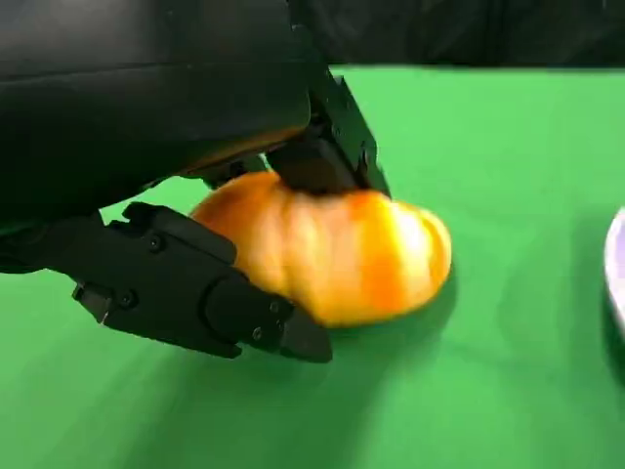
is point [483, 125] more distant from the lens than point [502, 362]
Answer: Yes.
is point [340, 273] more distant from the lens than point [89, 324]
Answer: No.
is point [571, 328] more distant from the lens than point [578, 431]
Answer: Yes.
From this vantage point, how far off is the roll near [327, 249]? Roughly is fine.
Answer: Approx. 12 cm.
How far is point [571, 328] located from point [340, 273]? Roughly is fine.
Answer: Approx. 8 cm.
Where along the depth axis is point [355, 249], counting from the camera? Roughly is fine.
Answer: Approx. 12 cm.
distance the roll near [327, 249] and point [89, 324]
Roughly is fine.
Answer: Approx. 12 cm.
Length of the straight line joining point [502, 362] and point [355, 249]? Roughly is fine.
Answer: Approx. 6 cm.
